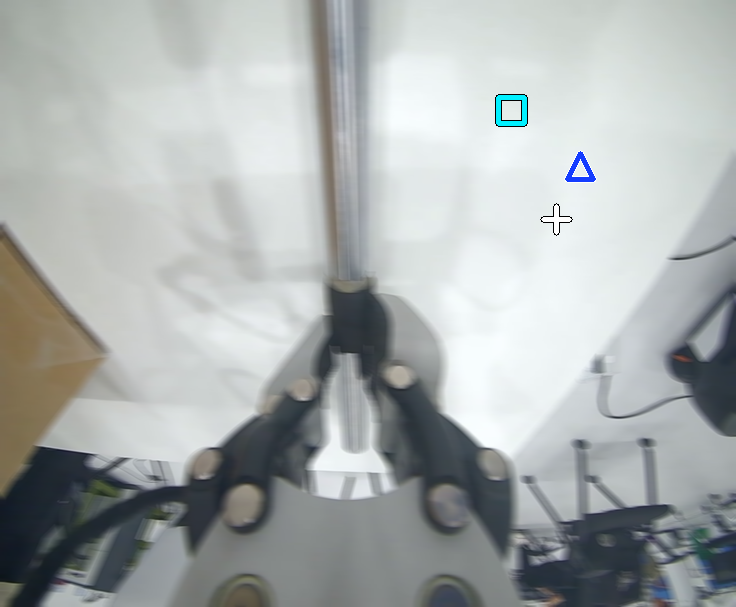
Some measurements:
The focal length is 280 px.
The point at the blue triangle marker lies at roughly 8 centimetres from the camera.
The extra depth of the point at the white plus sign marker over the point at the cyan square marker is 2 centimetres.
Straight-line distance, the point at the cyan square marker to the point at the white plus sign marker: 4 centimetres.
